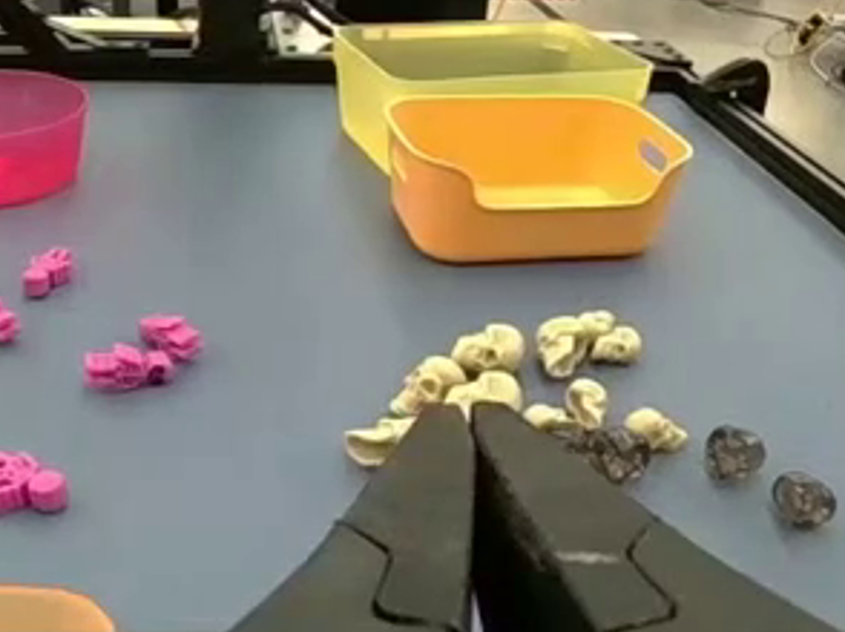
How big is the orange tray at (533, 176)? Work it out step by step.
True span ≈ 14.5 cm
Opposite edges: (392, 180), (676, 180)
Apparent span = 676 - 392 = 284 px
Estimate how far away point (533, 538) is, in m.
0.076
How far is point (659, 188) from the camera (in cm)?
47.5
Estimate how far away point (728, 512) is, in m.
0.337
